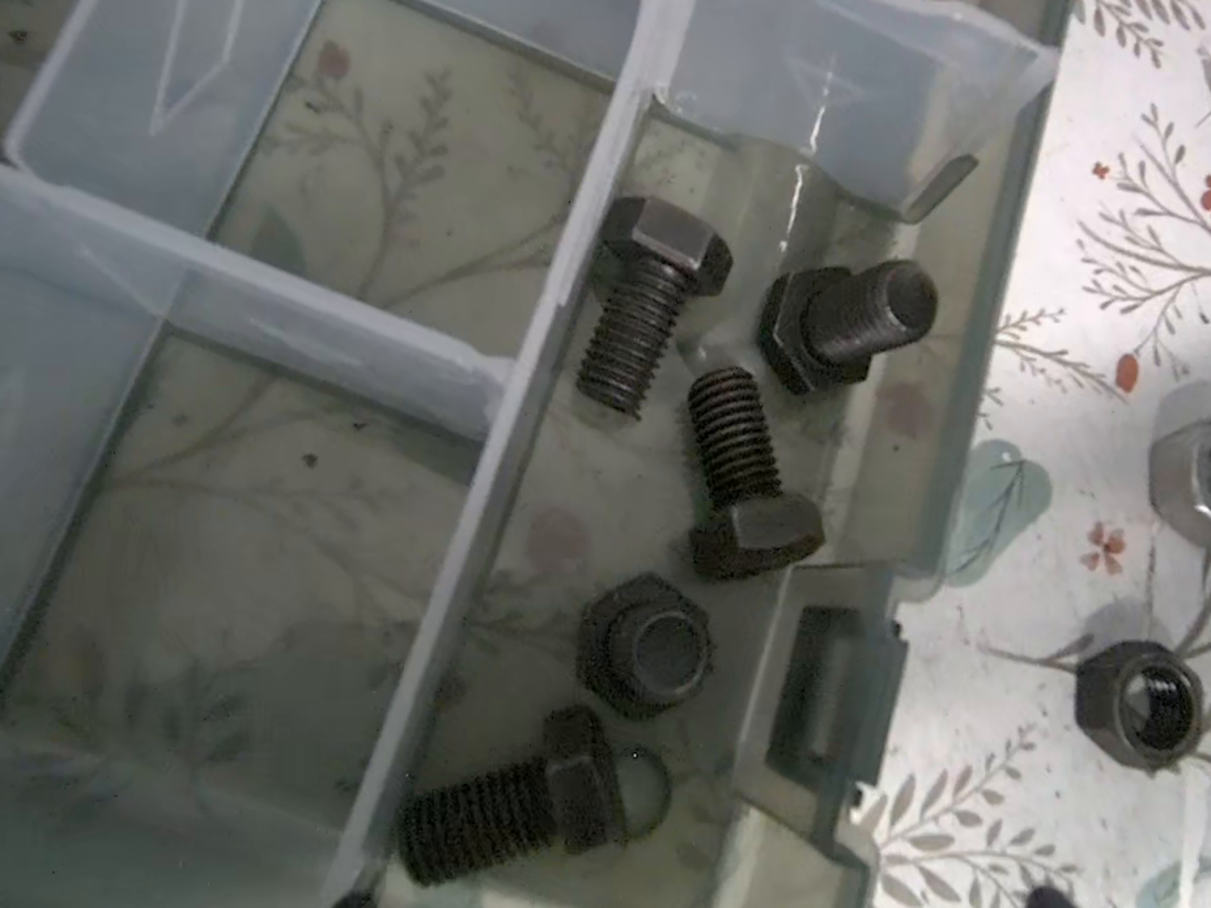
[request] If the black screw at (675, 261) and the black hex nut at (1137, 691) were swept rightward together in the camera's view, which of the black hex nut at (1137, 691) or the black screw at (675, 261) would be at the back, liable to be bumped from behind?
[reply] the black screw
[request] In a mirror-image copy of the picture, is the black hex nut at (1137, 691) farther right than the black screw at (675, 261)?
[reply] no
